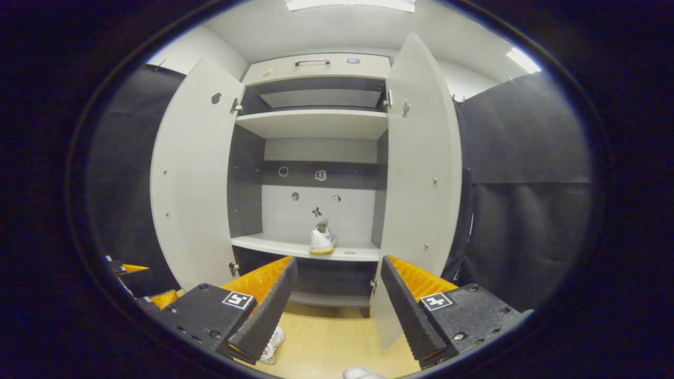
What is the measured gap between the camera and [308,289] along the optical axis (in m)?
0.500

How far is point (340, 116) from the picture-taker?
43.5 centimetres

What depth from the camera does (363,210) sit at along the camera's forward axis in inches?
27.50

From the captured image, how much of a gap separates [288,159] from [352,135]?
29.5cm

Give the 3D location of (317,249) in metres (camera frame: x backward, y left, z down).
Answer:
(-0.437, 0.058, 0.175)

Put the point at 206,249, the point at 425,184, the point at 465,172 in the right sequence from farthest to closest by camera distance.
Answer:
1. the point at 465,172
2. the point at 206,249
3. the point at 425,184

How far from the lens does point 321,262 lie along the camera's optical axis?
2.349 feet

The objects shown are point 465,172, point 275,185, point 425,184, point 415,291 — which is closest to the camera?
point 415,291

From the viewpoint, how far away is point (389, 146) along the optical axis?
40.7 centimetres

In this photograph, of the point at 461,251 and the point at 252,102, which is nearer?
the point at 252,102

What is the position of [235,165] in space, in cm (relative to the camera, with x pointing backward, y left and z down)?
(-47.7, 34.3, -10.9)

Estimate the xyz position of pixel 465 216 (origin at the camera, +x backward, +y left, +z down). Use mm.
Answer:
(-892, -853, 171)

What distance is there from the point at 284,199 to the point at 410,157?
1.871ft

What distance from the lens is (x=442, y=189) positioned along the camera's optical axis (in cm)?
18.4

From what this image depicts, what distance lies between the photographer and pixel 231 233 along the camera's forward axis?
463mm

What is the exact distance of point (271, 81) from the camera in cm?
40.0

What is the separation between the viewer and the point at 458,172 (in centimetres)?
15.6

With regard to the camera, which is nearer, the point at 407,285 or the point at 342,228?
the point at 407,285

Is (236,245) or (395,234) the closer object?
(395,234)

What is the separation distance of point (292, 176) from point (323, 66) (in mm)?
511

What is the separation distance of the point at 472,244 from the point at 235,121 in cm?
149.9

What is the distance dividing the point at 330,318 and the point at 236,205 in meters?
0.573

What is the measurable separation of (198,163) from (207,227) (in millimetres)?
192
